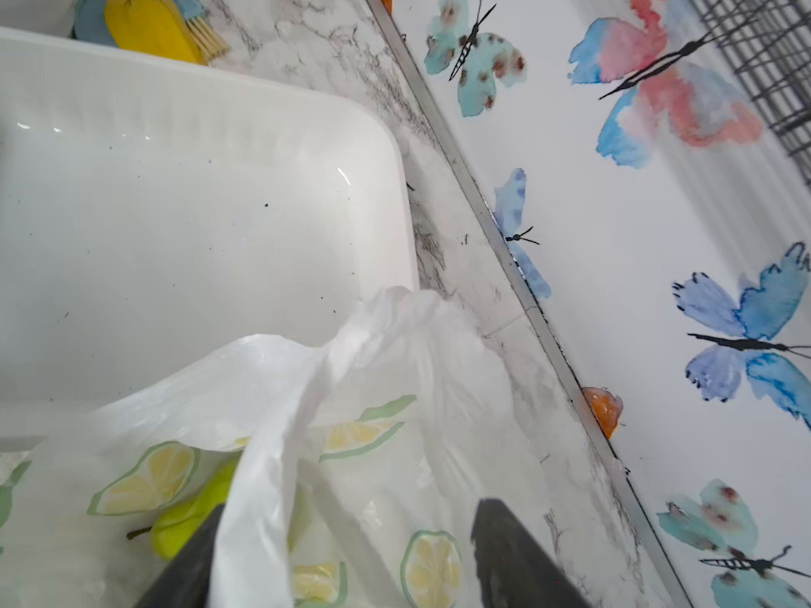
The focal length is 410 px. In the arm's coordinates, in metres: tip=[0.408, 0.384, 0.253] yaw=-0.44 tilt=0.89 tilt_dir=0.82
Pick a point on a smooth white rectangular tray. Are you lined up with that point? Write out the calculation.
Smooth white rectangular tray: pixel (79, 218)
Going straight down, the gripper lands at: (235, 483)
Gap right in the picture: about -0.138 m
Gap up in the picture: about 0.175 m
Picture right, in the arm's axes = (cos(yaw), sin(yaw)) = (cos(-0.44), sin(-0.44)) = (0.905, -0.426)
Picture up, in the arm's axes = (-sin(yaw), cos(yaw)) = (0.426, 0.905)
Move = gap right * picture right + gap up * picture up = -0.138 * (0.905, -0.426) + 0.175 * (0.426, 0.905) = (-0.050, 0.217) m
Goal = tip + move = (0.408, 0.384) + (-0.050, 0.217) = (0.358, 0.601) m
Distance to move = sqrt((-0.050)^2 + 0.217^2) = 0.223 m
Lined up (within 0.02 m)? 0.223 >= 0.02, so no
